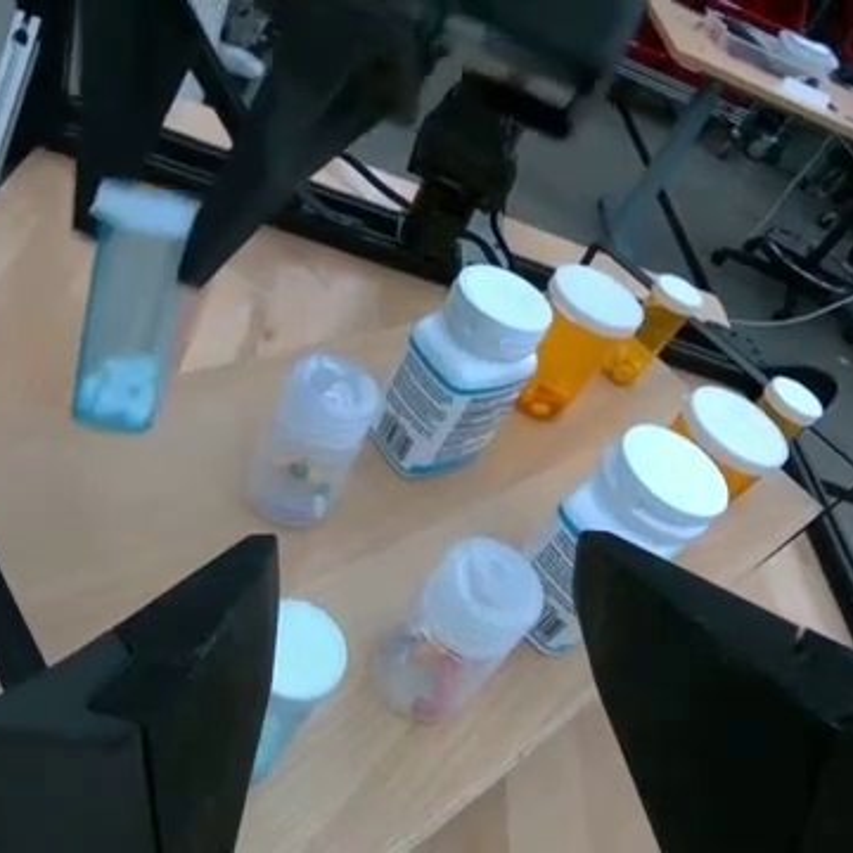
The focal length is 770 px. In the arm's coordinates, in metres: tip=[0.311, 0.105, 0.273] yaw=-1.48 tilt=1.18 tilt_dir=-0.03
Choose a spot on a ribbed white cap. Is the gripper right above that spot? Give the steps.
Ribbed white cap: at (593, 299)
Going straight down, the gripper lands: below the image
Error right in the image: about 0.124 m
Error up in the image: about 0.223 m
Image right, in the arm's axes = (cos(yaw), sin(yaw)) = (cos(-1.48), sin(-1.48)) = (0.091, -0.996)
Image up, in the arm's axes = (-sin(yaw), cos(yaw)) = (0.996, 0.091)
Move = error right * image right + error up * image up = 0.124 * (0.091, -0.996) + 0.223 * (0.996, 0.091) = (0.233, -0.103) m
Goal = tip + move = (0.311, 0.105) + (0.233, -0.103) = (0.544, 0.002) m
Distance to move = sqrt(0.233^2 + (-0.103)^2) = 0.255 m
Lined up (within 0.02 m)? 0.255 >= 0.02, so no
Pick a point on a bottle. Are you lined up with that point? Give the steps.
Bottle: at (467, 368)
Going straight down, the gripper lands: below the image
Error right in the image: about 0.056 m
Error up in the image: about 0.154 m
Image right, in the arm's axes = (cos(yaw), sin(yaw)) = (cos(-1.48), sin(-1.48)) = (0.091, -0.996)
Image up, in the arm's axes = (-sin(yaw), cos(yaw)) = (0.996, 0.091)
Move = error right * image right + error up * image up = 0.056 * (0.091, -0.996) + 0.154 * (0.996, 0.091) = (0.158, -0.042) m
Goal = tip + move = (0.311, 0.105) + (0.158, -0.042) = (0.469, 0.063) m
Distance to move = sqrt(0.158^2 + (-0.042)^2) = 0.163 m
Lined up (within 0.02 m)? 0.163 >= 0.02, so no
